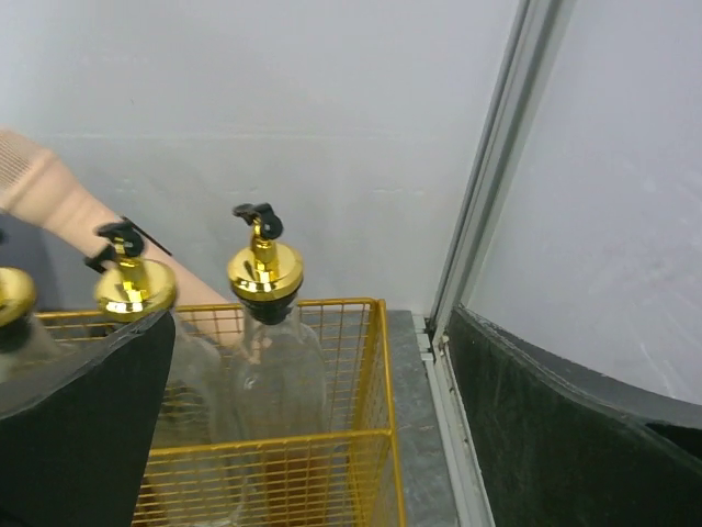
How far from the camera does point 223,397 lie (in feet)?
0.832

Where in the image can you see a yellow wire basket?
[323, 443]

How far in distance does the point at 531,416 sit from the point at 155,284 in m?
0.167

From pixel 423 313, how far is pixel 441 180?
19.7cm

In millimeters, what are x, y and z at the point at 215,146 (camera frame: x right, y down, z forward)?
(-130, -112, 445)

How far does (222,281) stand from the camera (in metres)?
0.561

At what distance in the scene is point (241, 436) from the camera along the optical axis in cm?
27.4

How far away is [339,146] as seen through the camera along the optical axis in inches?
17.95

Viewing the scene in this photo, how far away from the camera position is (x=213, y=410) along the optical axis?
0.251m

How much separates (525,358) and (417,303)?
1.671 feet

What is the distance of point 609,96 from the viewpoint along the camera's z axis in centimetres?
31.2

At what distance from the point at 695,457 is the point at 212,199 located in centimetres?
47.3

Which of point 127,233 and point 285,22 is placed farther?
point 285,22

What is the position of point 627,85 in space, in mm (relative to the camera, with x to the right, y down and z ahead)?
(165, -107, 296)

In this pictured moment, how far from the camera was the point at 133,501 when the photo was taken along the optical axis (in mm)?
112

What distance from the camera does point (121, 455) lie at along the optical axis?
106mm

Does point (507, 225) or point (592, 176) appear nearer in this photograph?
point (592, 176)

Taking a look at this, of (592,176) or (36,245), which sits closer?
(592,176)
